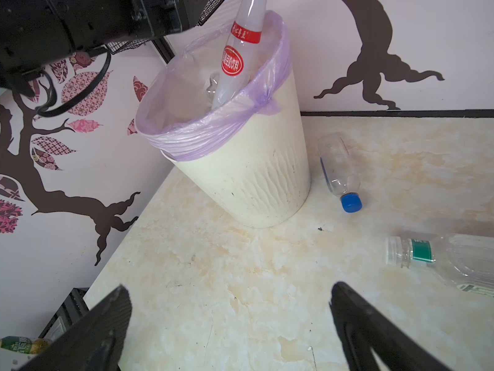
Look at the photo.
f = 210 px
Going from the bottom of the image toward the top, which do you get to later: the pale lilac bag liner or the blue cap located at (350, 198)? the pale lilac bag liner
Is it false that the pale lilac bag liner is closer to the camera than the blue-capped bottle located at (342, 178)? no
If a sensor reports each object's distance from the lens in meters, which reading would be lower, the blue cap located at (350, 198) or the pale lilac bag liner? the pale lilac bag liner
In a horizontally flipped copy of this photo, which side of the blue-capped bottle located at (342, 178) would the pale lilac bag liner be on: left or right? right
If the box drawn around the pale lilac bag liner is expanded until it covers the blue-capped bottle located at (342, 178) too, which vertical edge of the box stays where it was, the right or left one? left
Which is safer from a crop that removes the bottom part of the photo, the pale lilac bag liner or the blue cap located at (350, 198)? the pale lilac bag liner
